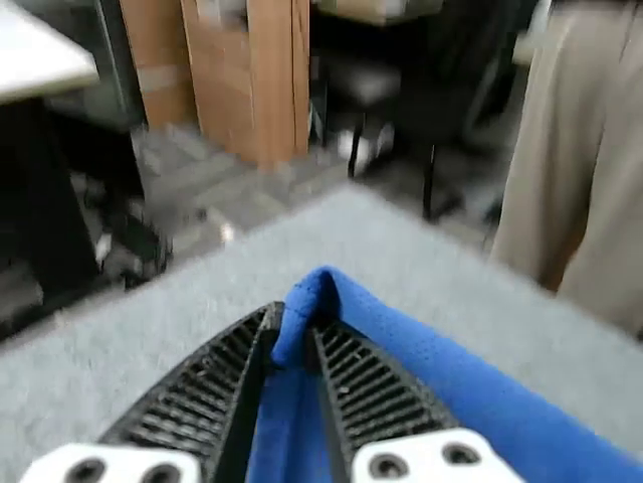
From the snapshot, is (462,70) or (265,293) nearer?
(265,293)

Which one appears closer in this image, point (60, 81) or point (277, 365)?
point (277, 365)

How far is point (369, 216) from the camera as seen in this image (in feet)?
2.413

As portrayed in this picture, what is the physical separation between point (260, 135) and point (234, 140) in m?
0.277

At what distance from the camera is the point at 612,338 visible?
1.679 feet

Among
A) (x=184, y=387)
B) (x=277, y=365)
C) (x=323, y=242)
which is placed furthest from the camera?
(x=323, y=242)

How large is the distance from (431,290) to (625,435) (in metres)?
0.247

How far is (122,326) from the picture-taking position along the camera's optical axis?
0.578 meters

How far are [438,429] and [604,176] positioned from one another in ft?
2.264

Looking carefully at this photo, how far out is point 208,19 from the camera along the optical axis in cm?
213.9

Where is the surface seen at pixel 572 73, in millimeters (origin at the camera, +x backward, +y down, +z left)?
(-600, -212, -343)

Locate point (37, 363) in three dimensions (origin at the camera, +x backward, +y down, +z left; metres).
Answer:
(-0.535, 0.148, 0.318)

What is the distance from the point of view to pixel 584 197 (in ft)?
2.298

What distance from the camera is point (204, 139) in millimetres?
2681

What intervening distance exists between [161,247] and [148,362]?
4.215ft

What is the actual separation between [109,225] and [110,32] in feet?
3.681

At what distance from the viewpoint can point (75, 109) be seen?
58.17 inches

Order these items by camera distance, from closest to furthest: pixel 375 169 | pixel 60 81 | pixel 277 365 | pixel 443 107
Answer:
pixel 277 365
pixel 60 81
pixel 443 107
pixel 375 169

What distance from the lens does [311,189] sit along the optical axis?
214.8 centimetres

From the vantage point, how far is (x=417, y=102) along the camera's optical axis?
69.72 inches

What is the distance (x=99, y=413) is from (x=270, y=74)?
1840 millimetres

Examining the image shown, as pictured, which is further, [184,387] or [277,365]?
[277,365]

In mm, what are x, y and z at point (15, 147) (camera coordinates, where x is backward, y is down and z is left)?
(-1168, -226, 750)
